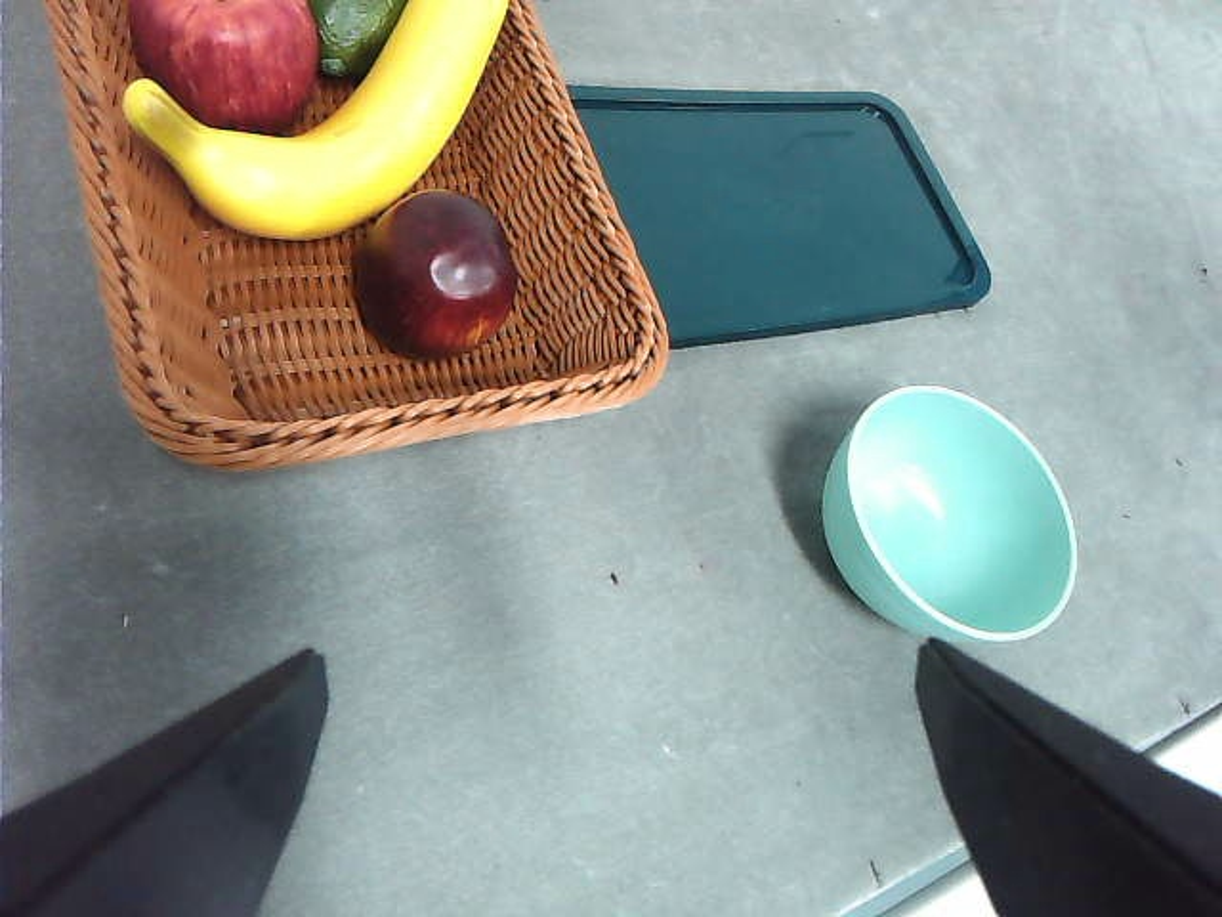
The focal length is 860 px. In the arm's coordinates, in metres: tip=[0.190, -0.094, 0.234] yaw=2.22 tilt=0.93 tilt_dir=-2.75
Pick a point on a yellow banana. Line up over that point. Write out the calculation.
Yellow banana: at (327, 146)
Going straight down, the gripper lands at: (429, 850)
Offset right in the picture ~ -0.075 m
Offset up in the picture ~ 0.245 m
Picture right, in the arm's axes = (cos(yaw), sin(yaw)) = (cos(2.22), sin(2.22)) = (-0.605, 0.797)
Picture up, in the arm's axes = (-sin(yaw), cos(yaw)) = (-0.797, -0.605)
Move = offset right * picture right + offset up * picture up = -0.075 * (-0.605, 0.797) + 0.245 * (-0.797, -0.605) = (-0.150, -0.208) m
New position = tip + move = (0.190, -0.094) + (-0.150, -0.208) = (0.040, -0.302) m
Length of the move = sqrt((-0.150)**2 + (-0.208)**2) = 0.256 m
Lined up to begin with (within 0.02 m)? 0.256 >= 0.02, so no
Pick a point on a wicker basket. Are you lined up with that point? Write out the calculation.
Wicker basket: at (174, 362)
Going straight down, the gripper lands at: (429, 850)
Offset right in the picture ~ -0.106 m
Offset up in the picture ~ 0.137 m
Picture right, in the arm's axes = (cos(yaw), sin(yaw)) = (cos(2.22), sin(2.22)) = (-0.605, 0.797)
Picture up, in the arm's axes = (-sin(yaw), cos(yaw)) = (-0.797, -0.605)
Move = offset right * picture right + offset up * picture up = -0.106 * (-0.605, 0.797) + 0.137 * (-0.797, -0.605) = (-0.045, -0.167) m
New position = tip + move = (0.190, -0.094) + (-0.045, -0.167) = (0.145, -0.261) m
Length of the move = sqrt((-0.045)**2 + (-0.167)**2) = 0.173 m
Lined up (within 0.02 m)? 0.173 >= 0.02, so no
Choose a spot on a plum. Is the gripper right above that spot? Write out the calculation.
Plum: at (434, 270)
Going straight down, the gripper lands at: (429, 850)
Offset right in the picture ~ -0.029 m
Offset up in the picture ~ 0.189 m
Picture right, in the arm's axes = (cos(yaw), sin(yaw)) = (cos(2.22), sin(2.22)) = (-0.605, 0.797)
Picture up, in the arm's axes = (-sin(yaw), cos(yaw)) = (-0.797, -0.605)
Move = offset right * picture right + offset up * picture up = -0.029 * (-0.605, 0.797) + 0.189 * (-0.797, -0.605) = (-0.133, -0.137) m
New position = tip + move = (0.190, -0.094) + (-0.133, -0.137) = (0.057, -0.231) m
Length of the move = sqrt((-0.133)**2 + (-0.137)**2) = 0.191 m
Lined up (within 0.02 m)? 0.191 >= 0.02, so no
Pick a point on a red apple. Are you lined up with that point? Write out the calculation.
Red apple: at (226, 54)
Going straight down, the gripper lands at: (429, 850)
Offset right in the picture ~ -0.114 m
Offset up in the picture ~ 0.260 m
Picture right, in the arm's axes = (cos(yaw), sin(yaw)) = (cos(2.22), sin(2.22)) = (-0.605, 0.797)
Picture up, in the arm's axes = (-sin(yaw), cos(yaw)) = (-0.797, -0.605)
Move = offset right * picture right + offset up * picture up = -0.114 * (-0.605, 0.797) + 0.260 * (-0.797, -0.605) = (-0.138, -0.248) m
New position = tip + move = (0.190, -0.094) + (-0.138, -0.248) = (0.052, -0.342) m
Length of the move = sqrt((-0.138)**2 + (-0.248)**2) = 0.284 m
Lined up (within 0.02 m)? 0.284 >= 0.02, so no
